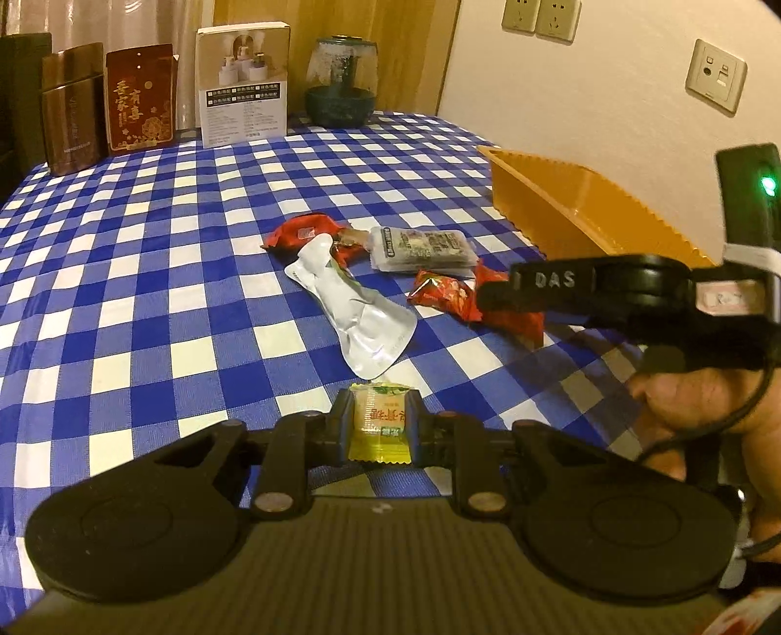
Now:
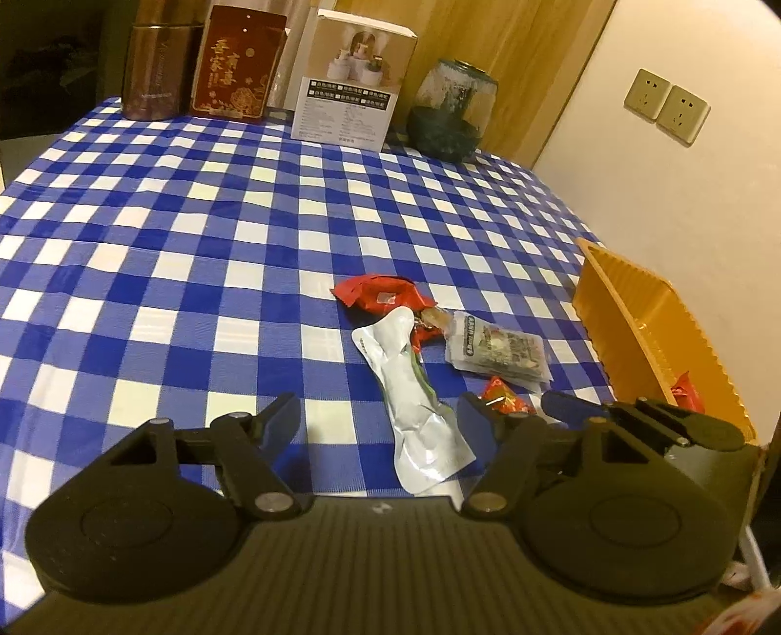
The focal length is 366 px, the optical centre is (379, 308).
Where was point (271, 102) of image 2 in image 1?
[180, 126]
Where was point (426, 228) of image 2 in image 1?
[338, 181]
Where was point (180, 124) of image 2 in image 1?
[104, 166]
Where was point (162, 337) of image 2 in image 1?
[125, 317]
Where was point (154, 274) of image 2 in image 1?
[109, 276]
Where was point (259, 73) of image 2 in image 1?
[161, 100]
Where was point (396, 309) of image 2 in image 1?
[315, 238]
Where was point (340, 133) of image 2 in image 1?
[246, 130]
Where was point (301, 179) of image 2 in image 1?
[219, 176]
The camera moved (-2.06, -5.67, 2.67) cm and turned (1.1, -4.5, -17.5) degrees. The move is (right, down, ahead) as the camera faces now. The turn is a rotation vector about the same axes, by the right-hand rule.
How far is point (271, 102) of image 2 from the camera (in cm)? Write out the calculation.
In image 1: (180, 126)
Lens distortion: too large to triangulate
Depth: about 49.3 cm
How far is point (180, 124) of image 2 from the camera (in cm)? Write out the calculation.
In image 1: (104, 166)
Lens distortion: too large to triangulate
Depth: about 39.6 cm
